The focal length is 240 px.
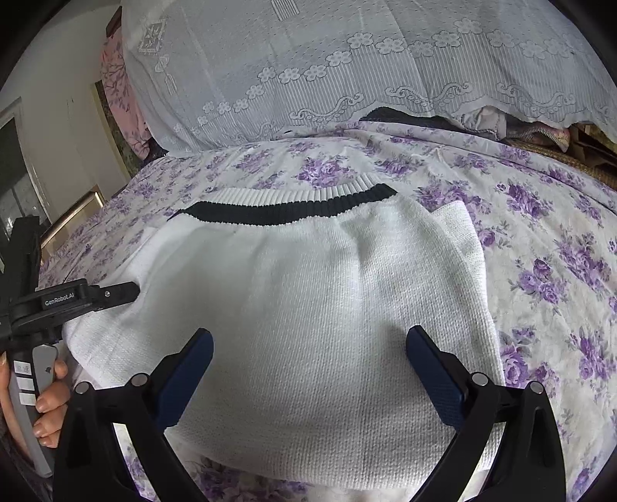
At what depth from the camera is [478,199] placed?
0.183 m

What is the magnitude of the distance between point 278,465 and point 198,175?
0.543 meters

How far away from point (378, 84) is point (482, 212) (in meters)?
0.358

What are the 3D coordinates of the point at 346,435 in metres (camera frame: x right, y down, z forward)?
(0.016, 0.077, 0.086)

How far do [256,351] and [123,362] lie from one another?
0.108 m

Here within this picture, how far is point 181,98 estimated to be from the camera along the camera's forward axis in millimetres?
534

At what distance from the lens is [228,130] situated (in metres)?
0.579

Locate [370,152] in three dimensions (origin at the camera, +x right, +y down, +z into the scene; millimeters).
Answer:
(86, -159, 307)

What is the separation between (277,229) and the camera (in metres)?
0.217

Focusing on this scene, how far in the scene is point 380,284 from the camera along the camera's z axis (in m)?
0.145

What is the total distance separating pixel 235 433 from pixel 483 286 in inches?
6.76

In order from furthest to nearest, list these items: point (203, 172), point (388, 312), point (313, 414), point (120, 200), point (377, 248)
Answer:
point (120, 200), point (203, 172), point (377, 248), point (388, 312), point (313, 414)

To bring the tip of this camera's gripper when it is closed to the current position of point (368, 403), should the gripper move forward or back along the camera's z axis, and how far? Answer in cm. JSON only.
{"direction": "back", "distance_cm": 3.4}

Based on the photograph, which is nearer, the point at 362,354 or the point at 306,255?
the point at 362,354

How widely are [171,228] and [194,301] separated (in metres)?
0.112

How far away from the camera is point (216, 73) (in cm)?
44.5

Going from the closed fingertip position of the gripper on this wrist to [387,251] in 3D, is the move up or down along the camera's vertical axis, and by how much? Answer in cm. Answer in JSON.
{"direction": "up", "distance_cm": 4.4}

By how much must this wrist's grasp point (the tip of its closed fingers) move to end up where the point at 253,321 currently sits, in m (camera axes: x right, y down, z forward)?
(-0.036, -0.001, 0.012)

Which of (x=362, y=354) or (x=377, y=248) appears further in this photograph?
(x=377, y=248)

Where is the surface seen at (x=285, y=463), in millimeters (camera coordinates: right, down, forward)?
(-11, 91, 79)

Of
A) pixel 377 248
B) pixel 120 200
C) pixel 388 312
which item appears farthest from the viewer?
pixel 120 200

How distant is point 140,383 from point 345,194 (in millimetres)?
221

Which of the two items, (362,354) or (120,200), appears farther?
(120,200)

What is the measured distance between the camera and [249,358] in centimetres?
12.3

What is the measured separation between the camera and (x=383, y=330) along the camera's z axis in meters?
0.123

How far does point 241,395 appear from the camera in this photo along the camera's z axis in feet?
0.355

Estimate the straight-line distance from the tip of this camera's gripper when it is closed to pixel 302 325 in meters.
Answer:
0.007
